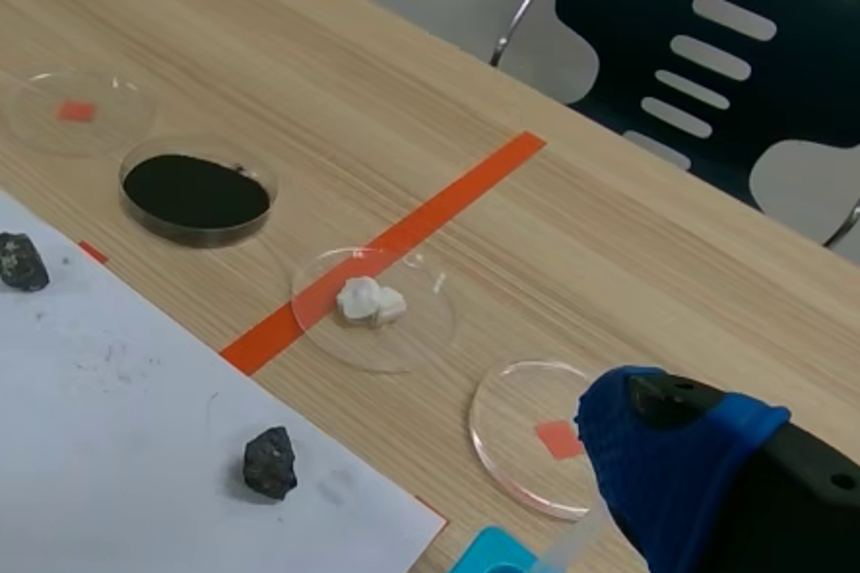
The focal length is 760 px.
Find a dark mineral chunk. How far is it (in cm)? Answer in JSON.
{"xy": [268, 455], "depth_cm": 31.0}
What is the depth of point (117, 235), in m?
0.399
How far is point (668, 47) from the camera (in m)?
1.012
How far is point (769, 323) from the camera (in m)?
0.459
